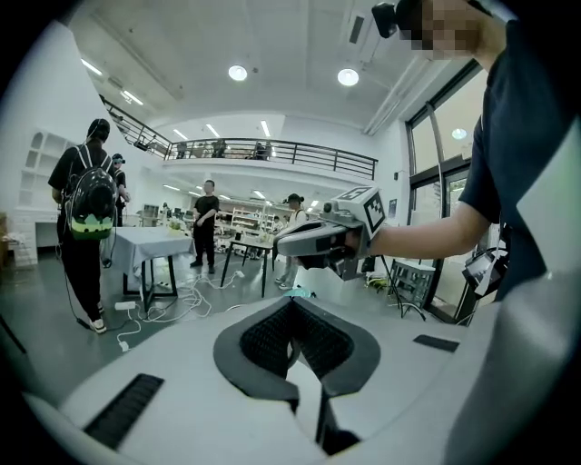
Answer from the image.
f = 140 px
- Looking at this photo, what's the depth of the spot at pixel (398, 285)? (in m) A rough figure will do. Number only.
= 3.0
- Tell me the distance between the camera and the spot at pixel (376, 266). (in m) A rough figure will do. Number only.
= 3.8
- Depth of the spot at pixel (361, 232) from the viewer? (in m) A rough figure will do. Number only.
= 0.2
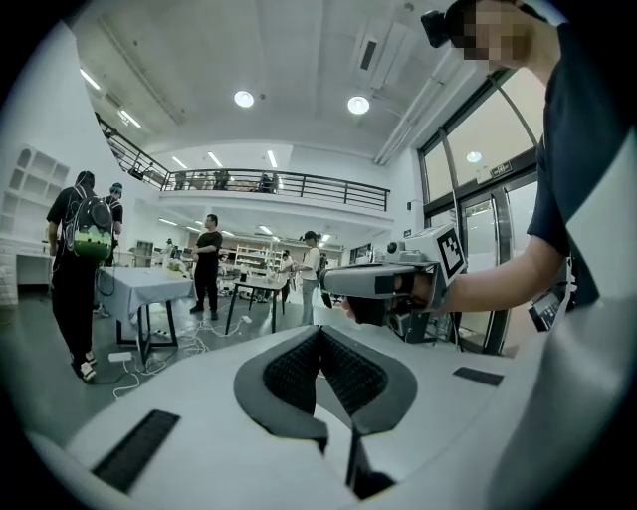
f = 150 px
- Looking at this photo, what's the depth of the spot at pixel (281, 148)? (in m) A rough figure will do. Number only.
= 5.6
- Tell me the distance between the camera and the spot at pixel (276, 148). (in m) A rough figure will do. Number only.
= 5.6
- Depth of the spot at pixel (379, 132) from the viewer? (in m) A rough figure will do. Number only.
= 4.4
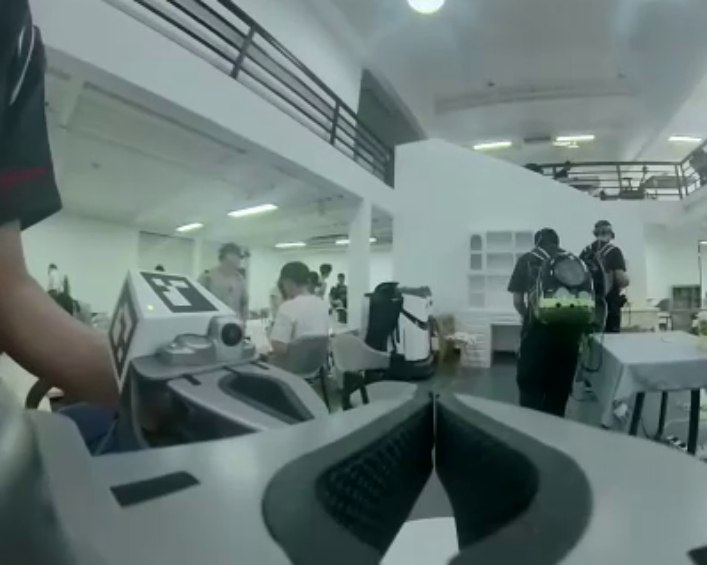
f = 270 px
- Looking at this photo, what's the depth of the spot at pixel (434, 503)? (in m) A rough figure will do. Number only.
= 1.2
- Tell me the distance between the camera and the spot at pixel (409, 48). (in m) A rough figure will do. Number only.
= 4.3
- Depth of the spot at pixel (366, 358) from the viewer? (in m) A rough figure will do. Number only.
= 2.1
